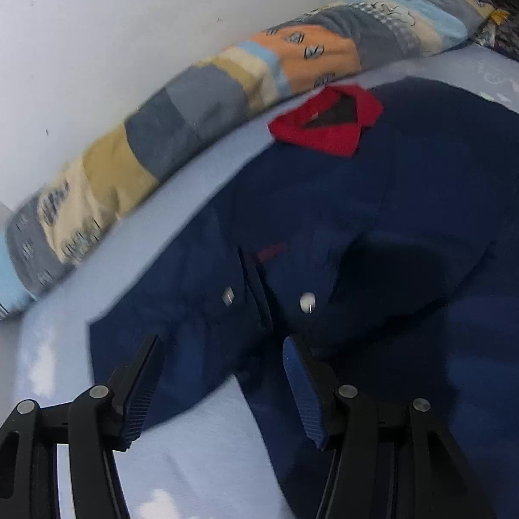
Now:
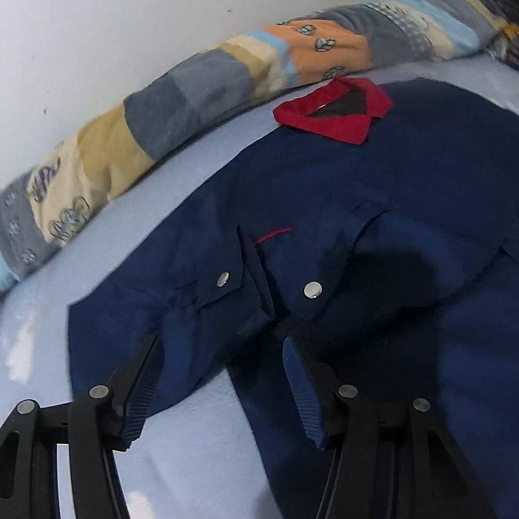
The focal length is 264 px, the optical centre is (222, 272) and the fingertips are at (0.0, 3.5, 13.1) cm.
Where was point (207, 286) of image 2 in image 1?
[214, 300]
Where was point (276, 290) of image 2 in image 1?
[275, 302]
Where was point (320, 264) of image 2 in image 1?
[314, 278]
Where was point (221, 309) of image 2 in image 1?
[227, 321]
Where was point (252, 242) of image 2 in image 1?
[252, 260]
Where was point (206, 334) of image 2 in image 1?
[215, 344]
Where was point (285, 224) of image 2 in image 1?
[282, 241]
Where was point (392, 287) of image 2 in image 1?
[382, 295]
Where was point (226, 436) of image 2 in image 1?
[237, 436]
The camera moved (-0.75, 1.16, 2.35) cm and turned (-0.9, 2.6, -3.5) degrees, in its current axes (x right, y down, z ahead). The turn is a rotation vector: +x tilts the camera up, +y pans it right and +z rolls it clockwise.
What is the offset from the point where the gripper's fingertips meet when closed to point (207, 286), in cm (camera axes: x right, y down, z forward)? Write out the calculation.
In image 1: (214, 300)
Lens distortion: small
Corrected for the turn = (214, 300) rotated by (0.9, -2.6, 3.5) degrees = (200, 295)
Parallax in y = 295 − 286 = 9 px, too small to triangulate
Depth ≈ 22.0 cm
Right of the camera = (x − centre x) × depth / focal length = (207 − 222) × 22.0 / 264 = -1.2 cm
Down from the camera = (y − centre y) × depth / focal length = (286 − 272) × 22.0 / 264 = 1.2 cm
Offset = (right, down, depth) − fingertips = (-1.2, 1.2, 22.0) − (0.0, 3.5, 13.1) = (-1.2, -2.3, 8.9) cm
If I closed now, would that point be between the fingertips? no
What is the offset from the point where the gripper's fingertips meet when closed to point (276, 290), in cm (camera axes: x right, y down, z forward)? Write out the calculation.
In image 1: (275, 302)
Lens distortion: small
Corrected for the turn = (275, 302) rotated by (0.9, -2.6, 3.5) degrees = (261, 300)
Parallax in x = 261 − 276 = -15 px
Pixels from centre = 261 − 222 = 39 px
Depth = (focal length × move right − pixels from centre × move ahead) / parallax = (264 × (-0.75) − 39 × 2.35) / (-15) = (-198 − 91.65) / (-15) = -289.65 / (-15) = 19.3 cm
Right of the camera = (x − centre x) × depth / focal length = (276 − 222) × 19.3 / 264 = 3.9 cm
Down from the camera = (y − centre y) × depth / focal length = (290 − 272) × 19.3 / 264 = 1.3 cm
Offset = (right, down, depth) − fingertips = (3.9, 1.3, 19.3) − (0.0, 3.5, 13.1) = (3.9, -2.2, 6.2) cm
If I closed now, would that point be between the fingertips? no
